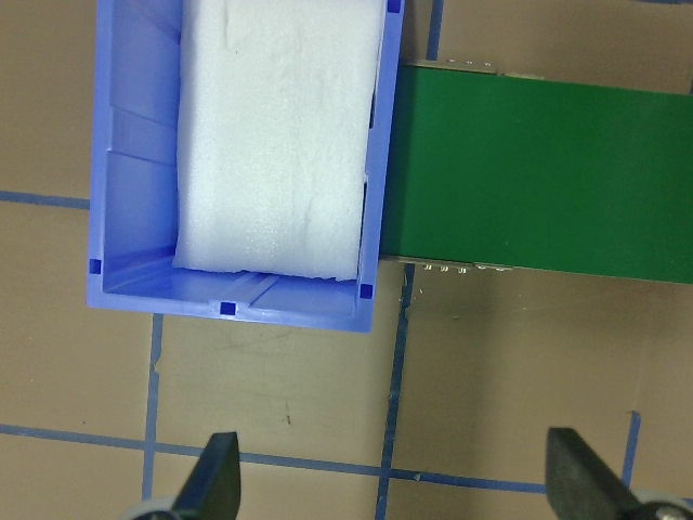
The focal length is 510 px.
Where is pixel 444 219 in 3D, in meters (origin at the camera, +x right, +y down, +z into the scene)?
(0.074, -0.033, 0.419)

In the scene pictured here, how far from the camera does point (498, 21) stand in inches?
18.10

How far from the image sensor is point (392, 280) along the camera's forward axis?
0.494m

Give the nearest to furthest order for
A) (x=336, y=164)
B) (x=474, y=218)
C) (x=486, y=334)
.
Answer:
1. (x=474, y=218)
2. (x=336, y=164)
3. (x=486, y=334)

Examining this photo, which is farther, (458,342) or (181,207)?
(458,342)

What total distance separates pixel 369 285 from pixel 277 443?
0.251 metres

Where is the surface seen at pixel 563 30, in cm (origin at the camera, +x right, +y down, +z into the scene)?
(18.9, -20.8, 46.0)

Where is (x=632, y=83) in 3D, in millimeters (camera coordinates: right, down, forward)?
(256, -162, 465)

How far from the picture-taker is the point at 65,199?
49.2cm

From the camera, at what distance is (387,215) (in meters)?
0.418

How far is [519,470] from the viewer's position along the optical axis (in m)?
0.516

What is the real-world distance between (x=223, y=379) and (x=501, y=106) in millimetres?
366

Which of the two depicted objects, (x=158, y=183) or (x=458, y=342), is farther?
(x=458, y=342)

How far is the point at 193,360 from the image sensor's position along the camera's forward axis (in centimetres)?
50.9

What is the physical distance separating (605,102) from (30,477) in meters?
0.661

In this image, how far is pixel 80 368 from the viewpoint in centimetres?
51.3

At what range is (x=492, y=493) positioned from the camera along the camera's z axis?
51.9 cm

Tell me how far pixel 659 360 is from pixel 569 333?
9.5 centimetres

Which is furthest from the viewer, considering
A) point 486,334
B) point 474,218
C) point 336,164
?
point 486,334

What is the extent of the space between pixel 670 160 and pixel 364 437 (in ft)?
1.230

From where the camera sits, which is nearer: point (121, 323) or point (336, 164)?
point (336, 164)

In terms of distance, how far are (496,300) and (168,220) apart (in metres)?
0.318

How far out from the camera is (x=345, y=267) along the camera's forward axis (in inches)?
18.10
